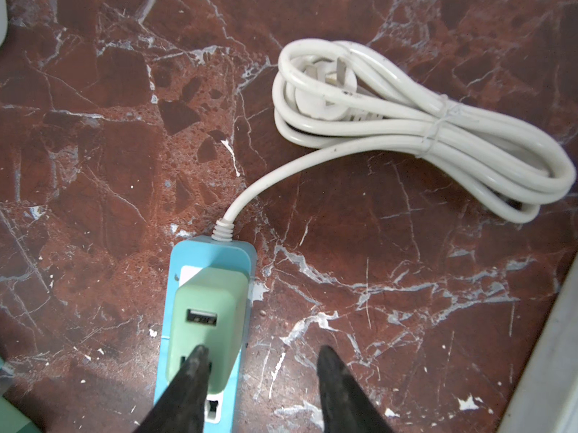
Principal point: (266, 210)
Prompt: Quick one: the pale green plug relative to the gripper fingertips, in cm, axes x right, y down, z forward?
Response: [-2.0, -1.2, 0.5]

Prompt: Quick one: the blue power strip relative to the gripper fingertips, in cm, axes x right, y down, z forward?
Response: [-4.4, -2.9, 5.2]

